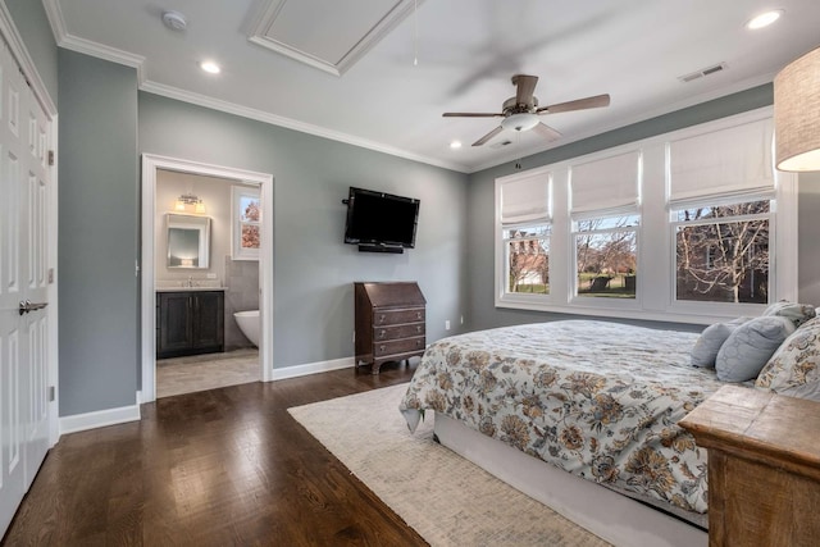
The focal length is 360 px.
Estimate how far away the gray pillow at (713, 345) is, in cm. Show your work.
Endpoints: (723, 323), (697, 367)
Real size ~ 23.7 cm
Size in the image = sqrt((723 - 697)**2 + (367 - 323)**2) = 51 px
Distance from the camera = focal length * real size / size in the image = 360 * 23.7 / 51 = 167.3 cm
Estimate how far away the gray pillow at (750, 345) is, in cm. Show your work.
Endpoints: (776, 316), (723, 381)
Real size ~ 33.8 cm
Size in the image = sqrt((776 - 723)**2 + (381 - 316)**2) = 84 px
Distance from the camera = focal length * real size / size in the image = 360 * 33.8 / 84 = 144.9 cm
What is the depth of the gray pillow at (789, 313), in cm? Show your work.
Endpoints: (766, 309), (814, 317)
Real size ~ 22.9 cm
Size in the image = sqrt((814 - 766)**2 + (317 - 309)**2) = 49 px
Distance from the camera = focal length * real size / size in the image = 360 * 22.9 / 49 = 168.2 cm
